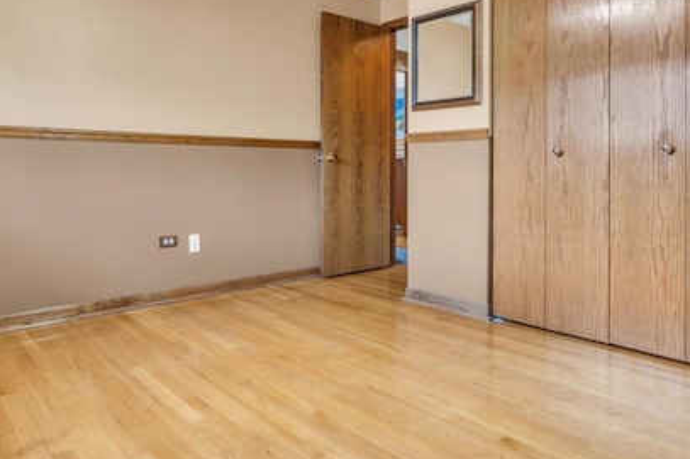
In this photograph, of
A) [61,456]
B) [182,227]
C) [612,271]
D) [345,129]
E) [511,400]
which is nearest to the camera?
[61,456]

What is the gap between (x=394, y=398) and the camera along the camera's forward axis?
1.83 m

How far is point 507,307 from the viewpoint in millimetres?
2793

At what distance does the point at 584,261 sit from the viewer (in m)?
2.49

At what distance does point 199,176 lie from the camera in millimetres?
3153

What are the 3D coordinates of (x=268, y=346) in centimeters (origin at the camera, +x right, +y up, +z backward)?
(-37, -55, -235)

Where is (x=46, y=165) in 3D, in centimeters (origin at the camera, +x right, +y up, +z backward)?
(-164, 36, -252)

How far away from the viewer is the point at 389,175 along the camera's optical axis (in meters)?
4.24

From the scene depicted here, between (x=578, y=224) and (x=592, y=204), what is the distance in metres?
0.12

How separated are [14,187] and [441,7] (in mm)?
2648

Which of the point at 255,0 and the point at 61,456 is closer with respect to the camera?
the point at 61,456

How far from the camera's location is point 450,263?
3039 mm

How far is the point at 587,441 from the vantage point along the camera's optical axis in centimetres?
159

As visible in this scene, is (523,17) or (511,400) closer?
(511,400)

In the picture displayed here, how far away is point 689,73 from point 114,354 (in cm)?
278

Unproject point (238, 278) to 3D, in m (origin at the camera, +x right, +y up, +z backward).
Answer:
(-0.77, -0.34, -3.42)

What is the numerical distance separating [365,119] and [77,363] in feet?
9.21

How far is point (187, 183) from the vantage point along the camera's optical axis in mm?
3101

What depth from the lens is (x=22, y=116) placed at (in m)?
2.41

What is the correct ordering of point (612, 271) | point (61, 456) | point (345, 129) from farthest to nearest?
1. point (345, 129)
2. point (612, 271)
3. point (61, 456)

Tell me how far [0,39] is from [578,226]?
308 centimetres

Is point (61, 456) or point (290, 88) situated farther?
point (290, 88)

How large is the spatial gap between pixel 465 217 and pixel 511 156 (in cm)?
45
